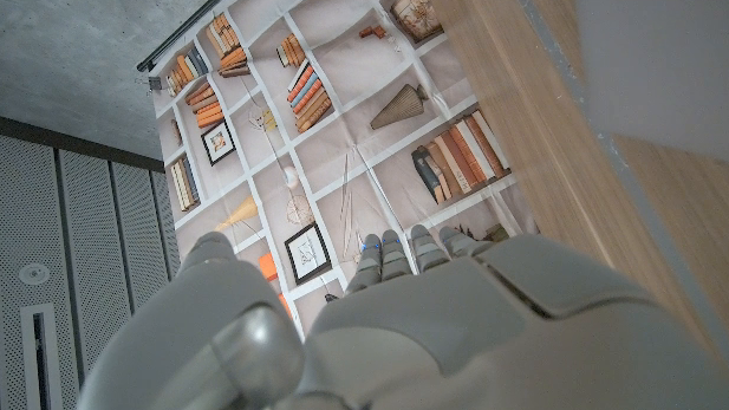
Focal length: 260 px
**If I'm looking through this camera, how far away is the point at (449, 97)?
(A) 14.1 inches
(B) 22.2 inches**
B

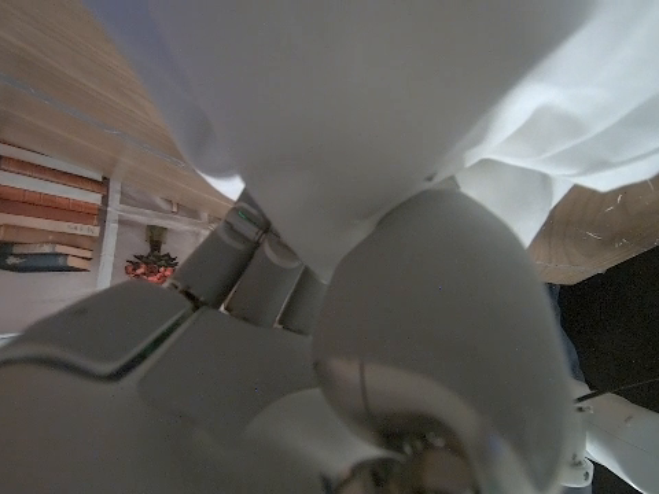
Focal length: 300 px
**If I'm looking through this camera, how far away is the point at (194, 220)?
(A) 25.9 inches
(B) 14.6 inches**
A

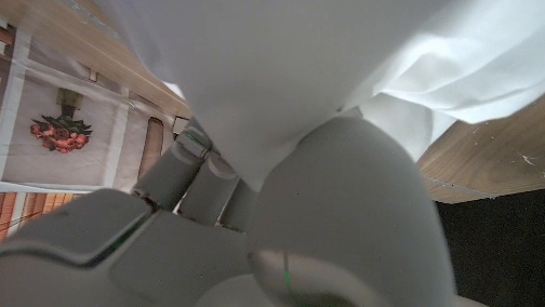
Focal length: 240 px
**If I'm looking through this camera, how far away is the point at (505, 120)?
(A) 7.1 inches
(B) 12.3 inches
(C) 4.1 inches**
A

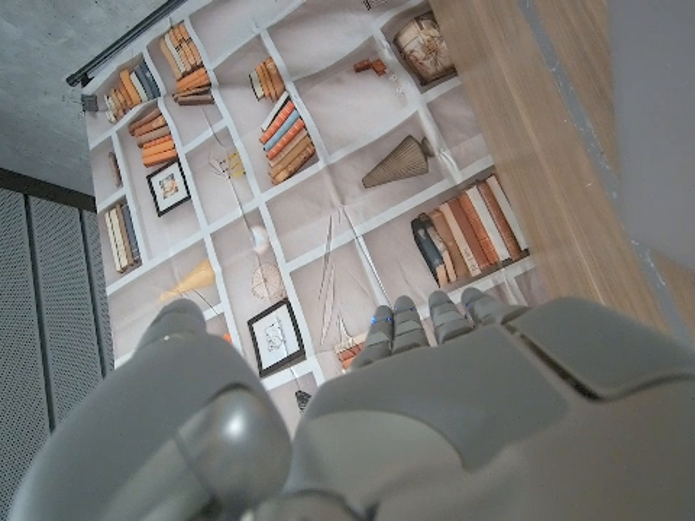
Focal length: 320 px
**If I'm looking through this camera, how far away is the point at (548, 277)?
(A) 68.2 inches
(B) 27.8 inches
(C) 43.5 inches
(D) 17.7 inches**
D

